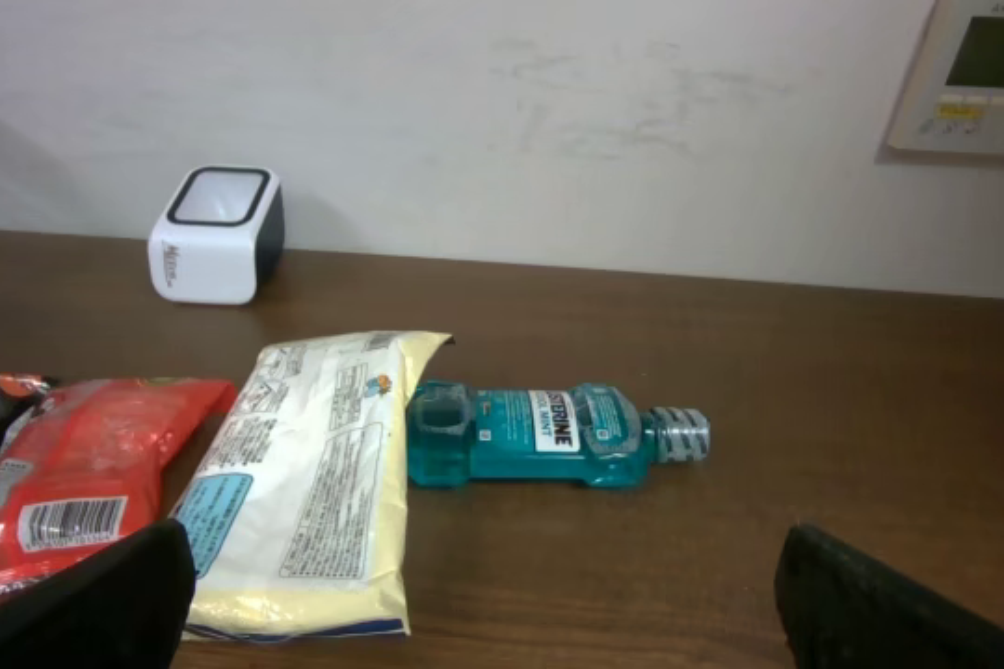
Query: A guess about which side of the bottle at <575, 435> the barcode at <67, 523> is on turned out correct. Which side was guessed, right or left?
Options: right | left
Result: left
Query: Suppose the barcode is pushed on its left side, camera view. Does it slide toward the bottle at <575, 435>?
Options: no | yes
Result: yes
